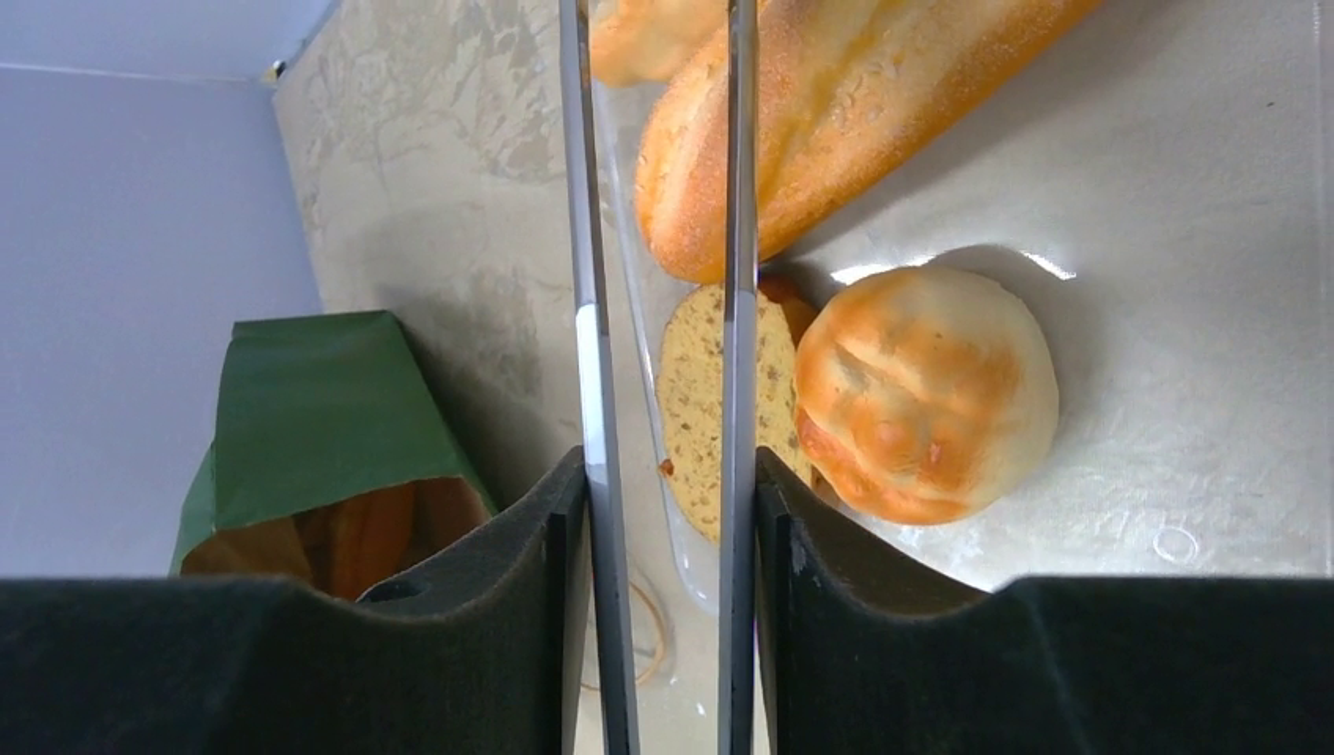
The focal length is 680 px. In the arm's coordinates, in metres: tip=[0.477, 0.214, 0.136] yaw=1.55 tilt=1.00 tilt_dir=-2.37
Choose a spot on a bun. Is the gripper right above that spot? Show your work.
Bun: at (928, 400)
Going straight down, the gripper lands at: (852, 398)
Offset right in the picture ≈ 0.021 m
Offset up in the picture ≈ 0.003 m
Picture right, in the arm's axes = (cos(yaw), sin(yaw)) = (cos(1.55), sin(1.55)) = (0.021, 1.000)
Picture up, in the arm's axes = (-sin(yaw), cos(yaw)) = (-1.000, 0.021)
Move = offset right × picture right + offset up × picture up = 0.021 × (0.021, 1.000) + 0.003 × (-1.000, 0.021) = (-0.003, 0.021) m
Target = tip + move = (0.477, 0.214) + (-0.003, 0.021) = (0.474, 0.235) m
Length of the move = √((-0.003)² + 0.021²) = 0.021 m
Lined up (within 0.02 m)? 0.021 ≥ 0.02, so no
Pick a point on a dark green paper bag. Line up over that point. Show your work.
Dark green paper bag: at (335, 488)
Going straight down, the gripper lands at: (852, 398)
Offset right in the picture ≈ -0.239 m
Offset up in the picture ≈ -0.081 m
Picture right, in the arm's axes = (cos(yaw), sin(yaw)) = (cos(1.55), sin(1.55)) = (0.021, 1.000)
Picture up, in the arm's axes = (-sin(yaw), cos(yaw)) = (-1.000, 0.021)
Move = offset right × picture right + offset up × picture up = -0.239 × (0.021, 1.000) + (-0.081) × (-1.000, 0.021) = (0.076, -0.241) m
Target = tip + move = (0.477, 0.214) + (0.076, -0.241) = (0.553, -0.027) m
Length of the move = √(0.076² + (-0.241)²) = 0.253 m
Lined up before the move (within 0.02 m)? 0.253 ≥ 0.02, so no
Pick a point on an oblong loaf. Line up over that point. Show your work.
Oblong loaf: at (877, 66)
Going straight down, the gripper lands at: (852, 398)
Offset right in the picture ≈ 0.004 m
Offset up in the picture ≈ 0.087 m
Picture right, in the arm's axes = (cos(yaw), sin(yaw)) = (cos(1.55), sin(1.55)) = (0.021, 1.000)
Picture up, in the arm's axes = (-sin(yaw), cos(yaw)) = (-1.000, 0.021)
Move = offset right × picture right + offset up × picture up = 0.004 × (0.021, 1.000) + 0.087 × (-1.000, 0.021) = (-0.087, 0.006) m
Target = tip + move = (0.477, 0.214) + (-0.087, 0.006) = (0.390, 0.220) m
Length of the move = √((-0.087)² + 0.006²) = 0.087 m
Lined up before the move (within 0.02 m)? 0.087 ≥ 0.02, so no
